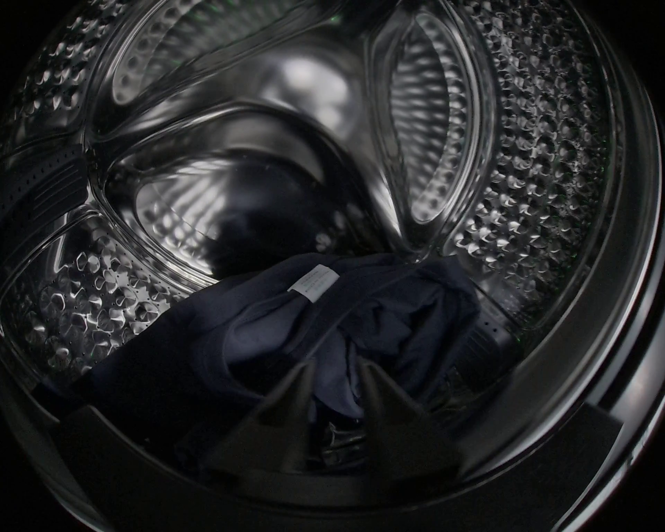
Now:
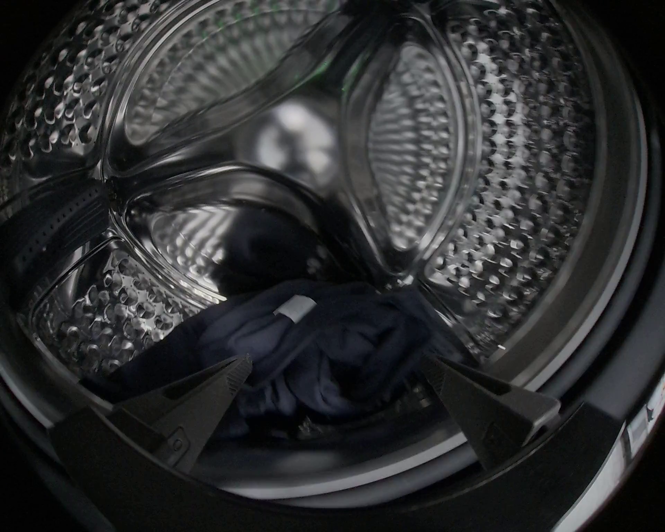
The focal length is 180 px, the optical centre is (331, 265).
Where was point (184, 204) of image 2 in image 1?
[175, 164]
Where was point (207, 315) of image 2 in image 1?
[198, 298]
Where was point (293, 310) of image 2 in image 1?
[311, 287]
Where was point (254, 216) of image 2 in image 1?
[256, 175]
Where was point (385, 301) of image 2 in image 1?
[422, 272]
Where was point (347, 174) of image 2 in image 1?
[370, 127]
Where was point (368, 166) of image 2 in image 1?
[393, 119]
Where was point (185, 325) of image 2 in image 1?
[172, 312]
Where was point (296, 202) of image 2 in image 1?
[310, 157]
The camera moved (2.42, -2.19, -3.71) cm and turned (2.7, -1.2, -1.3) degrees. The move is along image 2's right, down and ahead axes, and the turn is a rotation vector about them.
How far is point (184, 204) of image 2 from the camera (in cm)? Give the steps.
Match in image 1: (175, 164)
Lens distortion: too large to triangulate
Depth by eye ≈ 16.9 cm
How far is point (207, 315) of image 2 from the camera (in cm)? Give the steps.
Match in image 1: (198, 298)
Lens distortion: too large to triangulate
Depth by eye ≈ 17.3 cm
